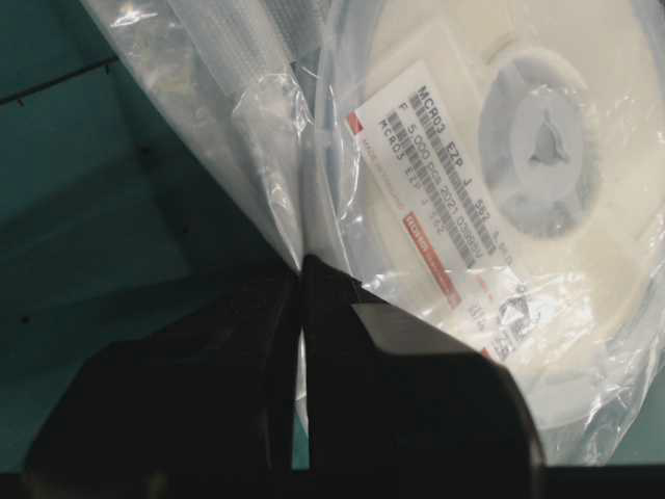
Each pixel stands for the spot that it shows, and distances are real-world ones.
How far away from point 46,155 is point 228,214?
49 mm

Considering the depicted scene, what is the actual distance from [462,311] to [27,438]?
0.368 ft

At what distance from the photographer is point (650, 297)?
0.724ft

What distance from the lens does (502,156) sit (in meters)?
0.186

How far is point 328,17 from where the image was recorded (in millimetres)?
160

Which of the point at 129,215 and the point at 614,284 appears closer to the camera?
the point at 129,215

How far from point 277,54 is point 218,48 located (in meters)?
0.015

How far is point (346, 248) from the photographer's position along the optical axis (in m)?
0.163

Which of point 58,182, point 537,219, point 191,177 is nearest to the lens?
point 58,182

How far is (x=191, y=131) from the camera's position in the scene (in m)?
0.147

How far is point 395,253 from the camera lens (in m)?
0.170

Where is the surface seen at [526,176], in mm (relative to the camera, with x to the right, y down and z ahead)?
(59, -20, 190)

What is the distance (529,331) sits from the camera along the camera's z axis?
0.191m

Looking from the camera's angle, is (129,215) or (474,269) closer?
(129,215)

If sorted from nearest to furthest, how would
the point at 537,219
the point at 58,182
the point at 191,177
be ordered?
1. the point at 58,182
2. the point at 191,177
3. the point at 537,219

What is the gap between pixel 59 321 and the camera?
0.377 feet

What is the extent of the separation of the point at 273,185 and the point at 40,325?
0.062 meters

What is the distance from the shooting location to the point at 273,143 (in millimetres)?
155

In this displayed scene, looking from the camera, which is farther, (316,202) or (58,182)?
(316,202)

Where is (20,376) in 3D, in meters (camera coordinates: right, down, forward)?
(-0.051, 0.022, 0.111)

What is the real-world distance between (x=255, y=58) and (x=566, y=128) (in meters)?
0.099

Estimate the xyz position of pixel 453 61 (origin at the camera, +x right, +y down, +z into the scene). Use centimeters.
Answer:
(3.5, -4.9, 17.5)

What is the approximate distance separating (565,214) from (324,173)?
0.082 metres
